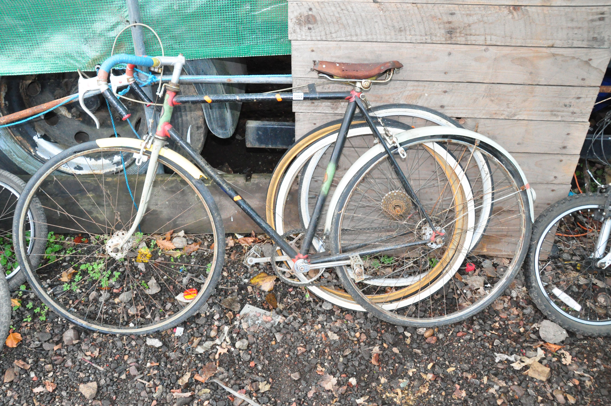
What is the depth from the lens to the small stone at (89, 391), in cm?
243.2
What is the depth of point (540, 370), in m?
2.479
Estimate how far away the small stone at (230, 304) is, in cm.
293.8
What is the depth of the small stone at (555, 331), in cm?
270.5
